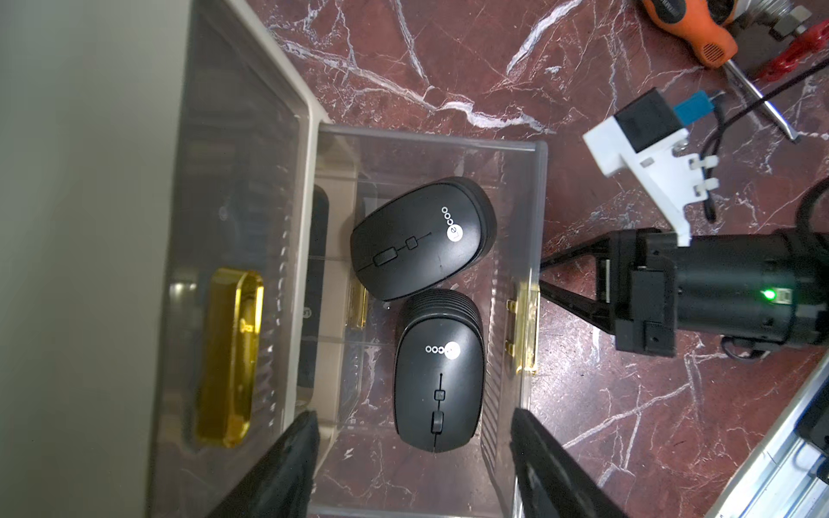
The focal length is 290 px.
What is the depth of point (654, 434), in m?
0.27
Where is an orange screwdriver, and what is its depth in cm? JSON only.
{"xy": [689, 22], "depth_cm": 25.9}
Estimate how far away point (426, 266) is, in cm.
17.9
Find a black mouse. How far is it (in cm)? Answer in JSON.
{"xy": [438, 364], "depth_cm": 17.4}
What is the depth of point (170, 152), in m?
0.07
